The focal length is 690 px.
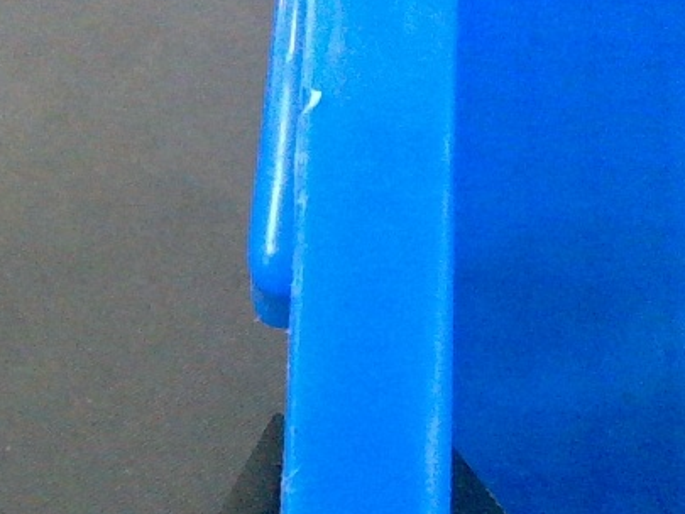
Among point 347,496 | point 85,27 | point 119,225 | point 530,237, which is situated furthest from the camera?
point 85,27

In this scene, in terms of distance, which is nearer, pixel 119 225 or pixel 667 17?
pixel 667 17

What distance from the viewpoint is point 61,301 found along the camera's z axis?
1.229 feet

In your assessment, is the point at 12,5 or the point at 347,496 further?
the point at 12,5

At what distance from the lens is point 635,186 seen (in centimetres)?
24.4

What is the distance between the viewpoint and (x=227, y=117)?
0.510 m

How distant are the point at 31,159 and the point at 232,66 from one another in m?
0.178

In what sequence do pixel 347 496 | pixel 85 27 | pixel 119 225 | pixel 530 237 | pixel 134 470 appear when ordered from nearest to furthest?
pixel 347 496, pixel 530 237, pixel 134 470, pixel 119 225, pixel 85 27

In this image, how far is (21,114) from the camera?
47.7cm

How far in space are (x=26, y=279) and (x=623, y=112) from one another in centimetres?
31.4

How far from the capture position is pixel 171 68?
51.9 cm

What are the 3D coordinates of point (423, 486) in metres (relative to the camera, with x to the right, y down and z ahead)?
(0.008, 0.022, 0.066)

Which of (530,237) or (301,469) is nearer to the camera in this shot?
(301,469)

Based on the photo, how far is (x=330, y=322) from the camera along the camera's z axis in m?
0.064

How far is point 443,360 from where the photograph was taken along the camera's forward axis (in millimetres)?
66

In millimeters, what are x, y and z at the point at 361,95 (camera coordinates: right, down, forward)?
(2, -16, 69)

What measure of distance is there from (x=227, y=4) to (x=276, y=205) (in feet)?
1.850

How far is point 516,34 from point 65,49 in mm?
399

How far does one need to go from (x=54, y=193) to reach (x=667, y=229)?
0.347 meters

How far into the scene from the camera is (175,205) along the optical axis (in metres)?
0.436

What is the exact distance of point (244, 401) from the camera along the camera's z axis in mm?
344

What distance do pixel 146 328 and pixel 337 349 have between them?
32.8 cm

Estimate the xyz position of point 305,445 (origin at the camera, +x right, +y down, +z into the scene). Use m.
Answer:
(-0.003, 0.018, 0.063)
